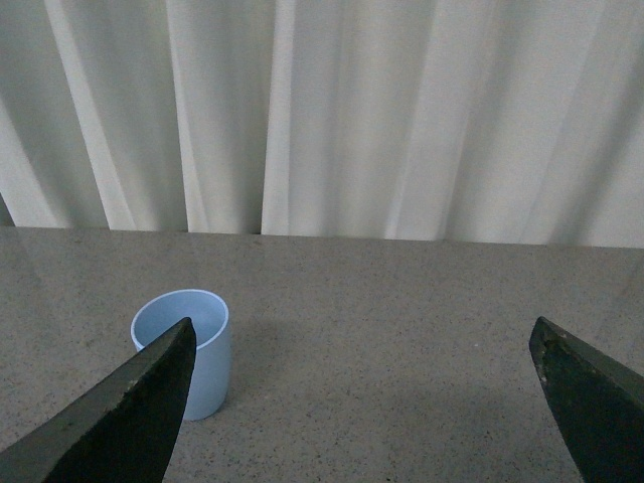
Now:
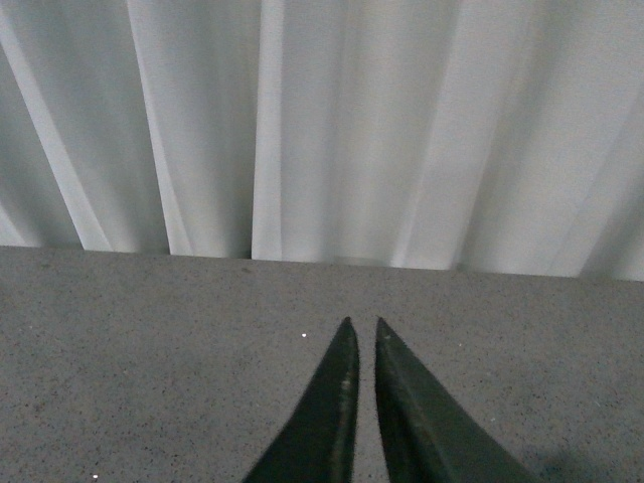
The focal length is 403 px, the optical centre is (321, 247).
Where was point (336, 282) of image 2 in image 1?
[337, 251]
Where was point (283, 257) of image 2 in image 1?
[289, 232]
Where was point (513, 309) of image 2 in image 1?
[491, 268]
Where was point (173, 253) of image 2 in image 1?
[191, 230]
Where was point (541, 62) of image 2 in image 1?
[503, 56]
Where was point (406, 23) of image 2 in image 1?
[392, 25]
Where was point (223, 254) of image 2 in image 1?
[236, 230]
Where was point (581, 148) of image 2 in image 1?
[539, 126]
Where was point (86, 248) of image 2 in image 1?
[112, 228]
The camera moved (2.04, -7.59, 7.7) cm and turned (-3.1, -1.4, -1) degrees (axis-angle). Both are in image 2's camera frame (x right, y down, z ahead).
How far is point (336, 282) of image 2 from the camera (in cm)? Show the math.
In image 1: (337, 251)
Lens distortion: small
Corrected for the turn = (337, 251) rotated by (3.1, 1.4, 1) degrees = (347, 230)
Disparity in y = 230 - 282 = -52 px
Pixels from centre = 230 - 247 = -17 px
Depth = (focal length * move down - pixels from centre * move ahead) / disparity = (403 * (-7.59) - (-17) * 7.7) / (-52) = (-3058.77 - (-130.9)) / (-52) = -2927.87 / (-52) = 56.3 cm
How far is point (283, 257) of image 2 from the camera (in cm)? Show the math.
In image 1: (289, 232)
Lens distortion: small
Corrected for the turn = (289, 232) rotated by (3.1, 1.4, 1) degrees = (299, 210)
Disparity in y = 210 - 257 = -47 px
Pixels from centre = 210 - 247 = -37 px
Depth = (focal length * move down - pixels from centre * move ahead) / disparity = (403 * (-7.59) - (-37) * 7.7) / (-47) = (-3058.77 - (-284.9)) / (-47) = -2773.87 / (-47) = 59.0 cm
